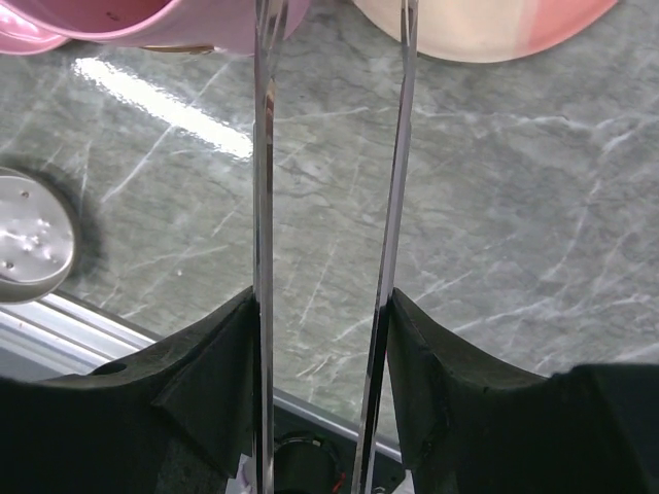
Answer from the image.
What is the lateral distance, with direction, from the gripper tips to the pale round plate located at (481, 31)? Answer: Maybe 9.4 cm to the right.
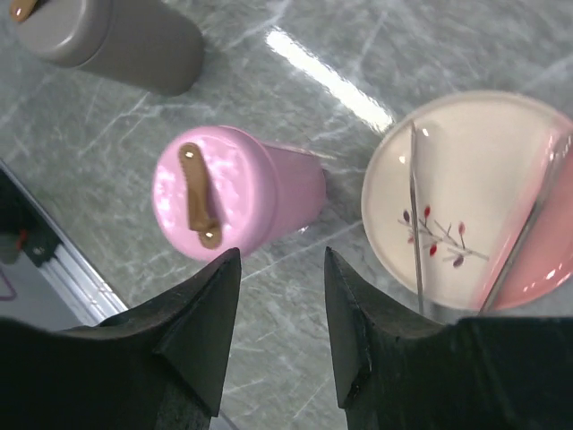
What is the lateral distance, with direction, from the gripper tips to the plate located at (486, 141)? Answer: Maybe 18.7 cm to the right.
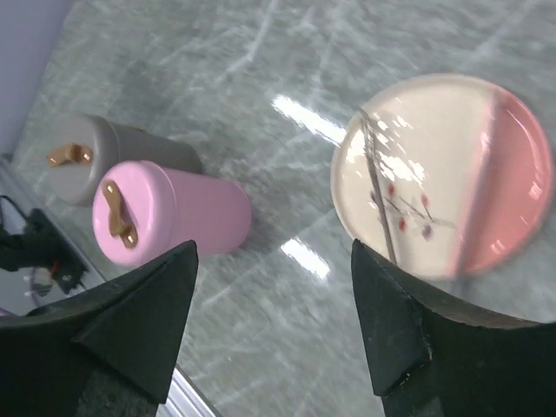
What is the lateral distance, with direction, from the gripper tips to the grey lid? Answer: Maybe 23.0 cm to the left.
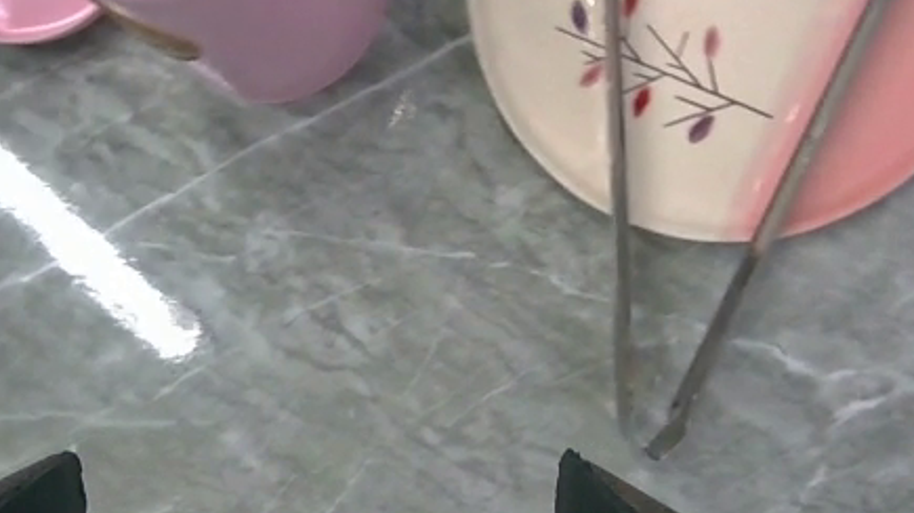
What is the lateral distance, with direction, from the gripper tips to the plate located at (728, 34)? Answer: Maybe 15.8 cm to the right.
